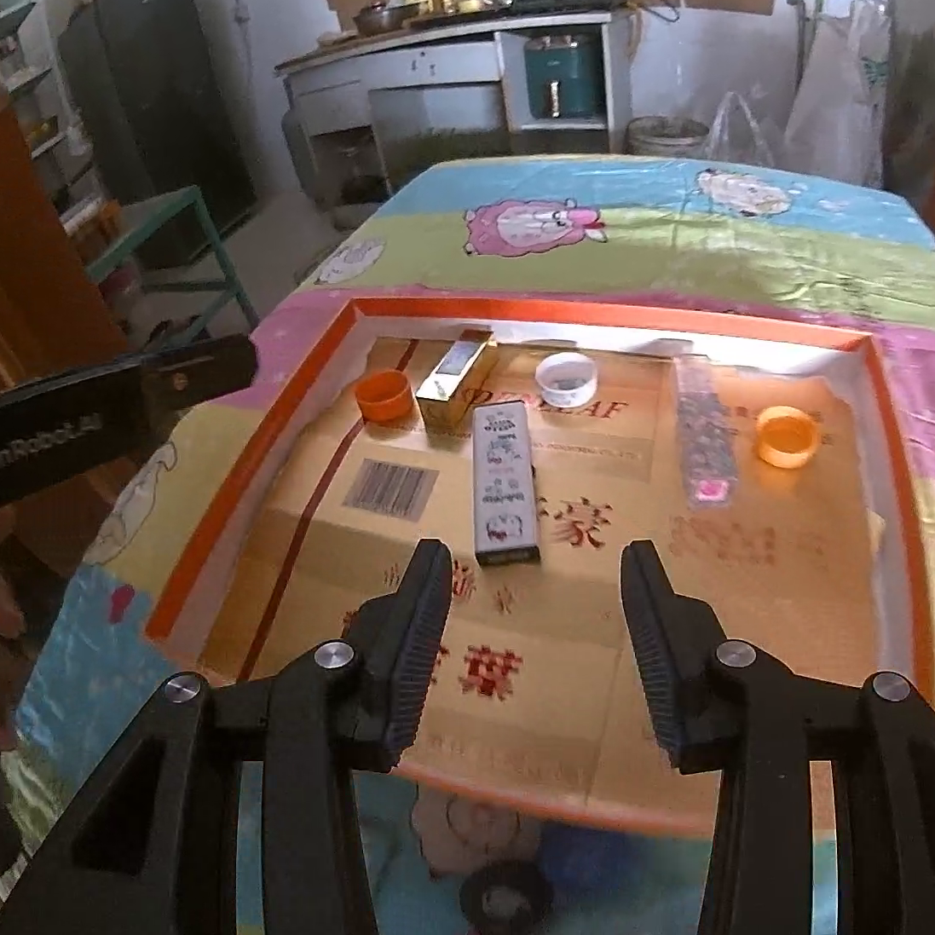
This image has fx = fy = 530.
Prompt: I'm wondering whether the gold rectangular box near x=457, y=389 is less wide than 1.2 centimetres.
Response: No.

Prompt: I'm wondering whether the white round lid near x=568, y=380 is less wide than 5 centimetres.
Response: Yes.

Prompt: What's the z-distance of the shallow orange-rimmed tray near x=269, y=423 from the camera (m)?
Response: 0.24 metres.

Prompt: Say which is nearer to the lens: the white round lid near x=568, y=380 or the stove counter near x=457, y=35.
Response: The white round lid.

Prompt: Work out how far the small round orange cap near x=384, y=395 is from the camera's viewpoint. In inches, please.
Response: 11 inches.

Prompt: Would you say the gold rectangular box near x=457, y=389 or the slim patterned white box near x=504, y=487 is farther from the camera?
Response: The gold rectangular box.

